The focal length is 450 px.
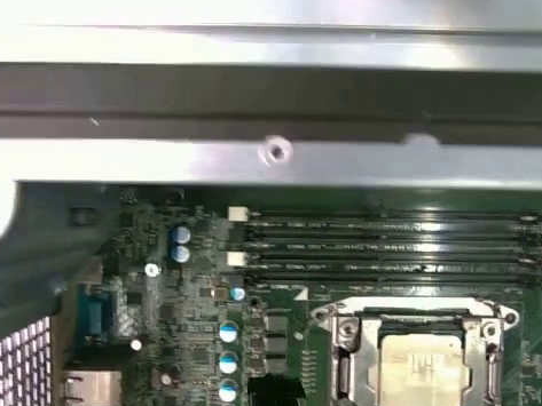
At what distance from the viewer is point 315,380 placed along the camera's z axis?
225 mm

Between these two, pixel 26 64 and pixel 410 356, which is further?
pixel 410 356

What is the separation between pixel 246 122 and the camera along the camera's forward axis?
0.073 meters

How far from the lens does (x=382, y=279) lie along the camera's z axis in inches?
8.92

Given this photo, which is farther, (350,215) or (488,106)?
(350,215)

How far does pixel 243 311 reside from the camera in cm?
22.4

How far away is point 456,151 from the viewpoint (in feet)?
0.245

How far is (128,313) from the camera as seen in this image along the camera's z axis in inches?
8.68

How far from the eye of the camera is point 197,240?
0.732ft

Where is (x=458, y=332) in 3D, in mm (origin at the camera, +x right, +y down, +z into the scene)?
(92, 64, 224)

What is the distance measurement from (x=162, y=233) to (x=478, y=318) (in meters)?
0.161

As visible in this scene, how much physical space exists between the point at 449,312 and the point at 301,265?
77mm

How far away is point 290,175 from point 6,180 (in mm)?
46

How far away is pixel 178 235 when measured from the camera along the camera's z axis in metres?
0.215

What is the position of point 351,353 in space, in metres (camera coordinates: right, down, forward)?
(0.039, 0.074, 0.221)

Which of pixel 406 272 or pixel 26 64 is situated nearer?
pixel 26 64
